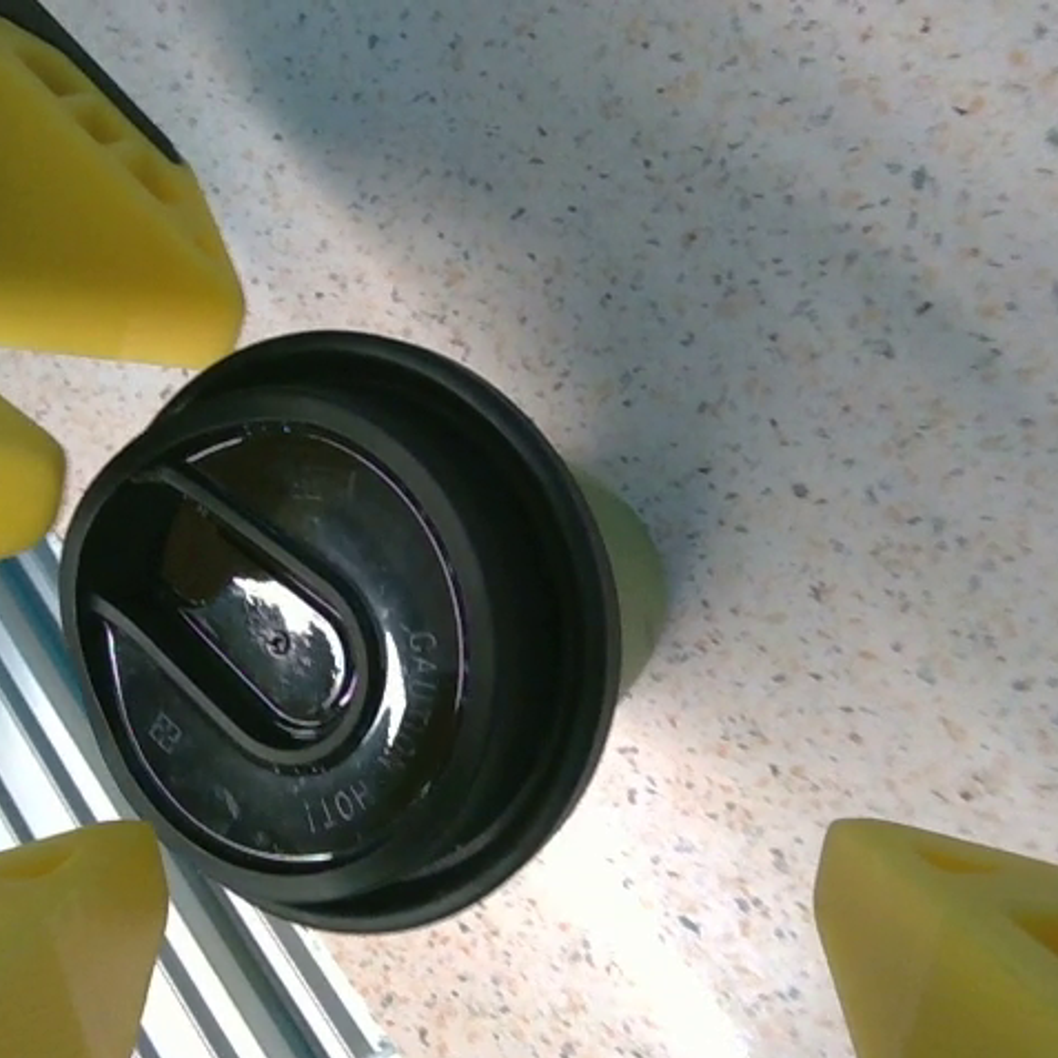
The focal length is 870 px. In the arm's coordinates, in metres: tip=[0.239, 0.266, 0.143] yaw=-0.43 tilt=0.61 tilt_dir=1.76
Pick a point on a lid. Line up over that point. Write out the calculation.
Lid: at (316, 622)
Where the gripper would land: (556, 806)
Offset right in the image ~ -0.030 m
Offset up in the image ~ 0.025 m
Image right, in the arm's axes = (cos(yaw), sin(yaw)) = (cos(-0.43), sin(-0.43)) = (0.909, -0.417)
Image up, in the arm's axes = (-sin(yaw), cos(yaw)) = (0.417, 0.909)
Move = offset right * image right + offset up * image up = -0.030 * (0.909, -0.417) + 0.025 * (0.417, 0.909) = (-0.017, 0.035) m
Target = tip + move = (0.239, 0.266) + (-0.017, 0.035) = (0.222, 0.301) m
Length of the move = sqrt((-0.017)**2 + 0.035**2) = 0.039 m
Lined up before moving (within 0.02 m)? 0.039 >= 0.02, so no
